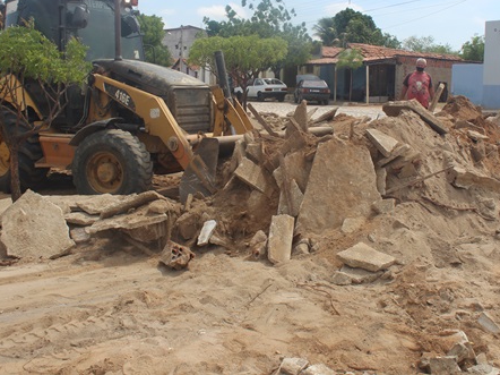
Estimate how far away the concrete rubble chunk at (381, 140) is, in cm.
639.8
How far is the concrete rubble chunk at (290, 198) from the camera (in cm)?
607.8
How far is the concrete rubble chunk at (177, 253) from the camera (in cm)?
548.8
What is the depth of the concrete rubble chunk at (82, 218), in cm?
632.4
